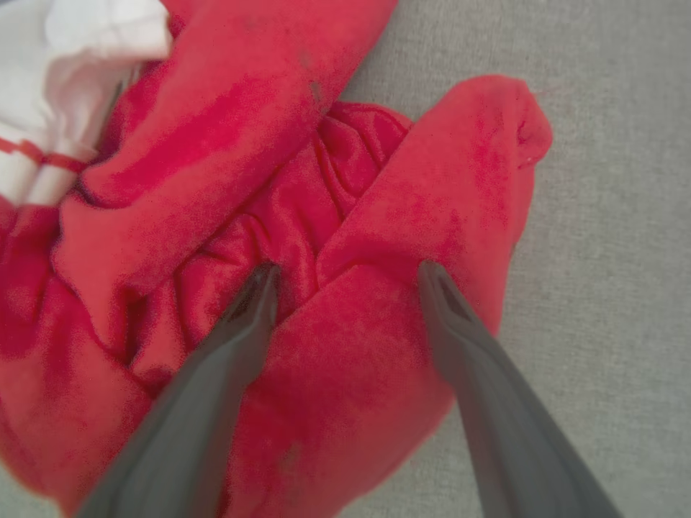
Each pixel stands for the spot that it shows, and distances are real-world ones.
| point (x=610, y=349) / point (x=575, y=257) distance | 4 cm |
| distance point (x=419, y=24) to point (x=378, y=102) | 4 cm |
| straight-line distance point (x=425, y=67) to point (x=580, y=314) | 12 cm |
